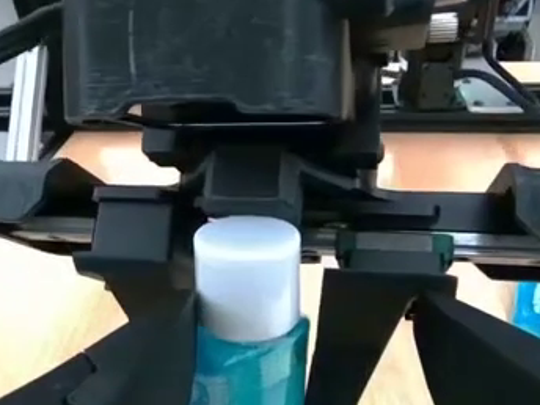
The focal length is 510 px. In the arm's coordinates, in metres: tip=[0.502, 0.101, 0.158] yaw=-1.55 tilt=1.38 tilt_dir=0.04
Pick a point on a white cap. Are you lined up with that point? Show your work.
White cap: at (245, 244)
Spot straight below the gripper: (305, 308)
Offset right in the picture ≈ -0.011 m
Offset up in the picture ≈ -0.001 m
Picture right, in the arm's axes = (cos(yaw), sin(yaw)) = (cos(-1.55), sin(-1.55)) = (0.021, -1.000)
Picture up, in the arm's axes = (-sin(yaw), cos(yaw)) = (1.000, 0.021)
Move = offset right * picture right + offset up * picture up = -0.011 * (0.021, -1.000) + (-0.001) * (1.000, 0.021) = (-0.001, 0.011) m
Target = tip + move = (0.502, 0.101) + (-0.001, 0.011) = (0.501, 0.112) m
Length of the move = sqrt((-0.001)^2 + 0.011^2) = 0.011 m
Lined up (within 0.02 m)? 0.011 < 0.02, so yes
